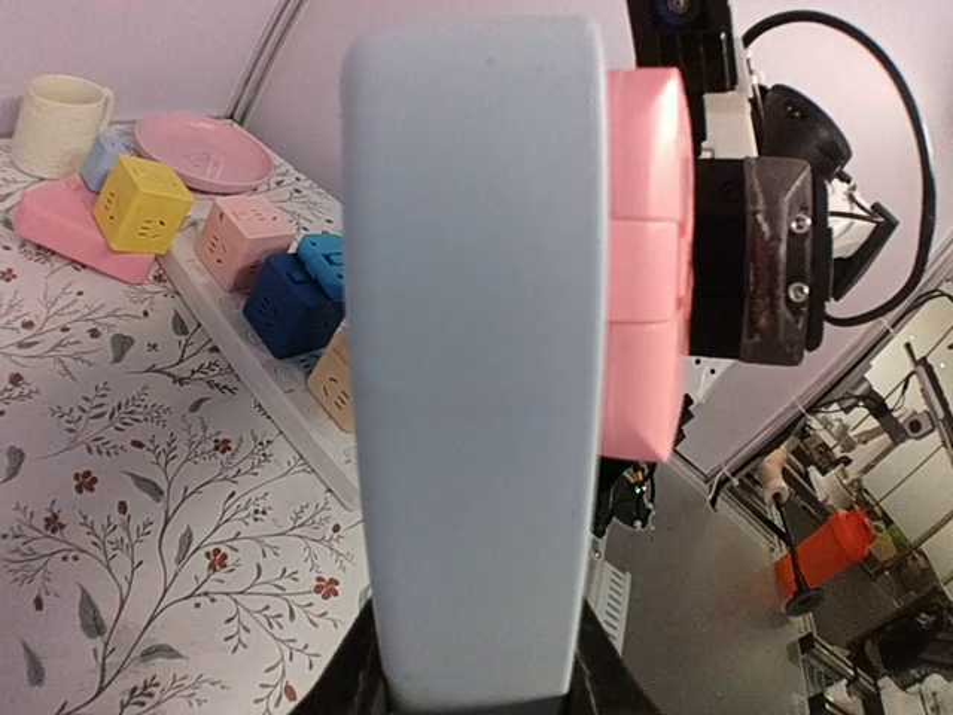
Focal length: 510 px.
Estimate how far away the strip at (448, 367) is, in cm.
5.3
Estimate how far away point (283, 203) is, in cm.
61.9
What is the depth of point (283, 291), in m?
0.361
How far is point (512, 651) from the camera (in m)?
0.061
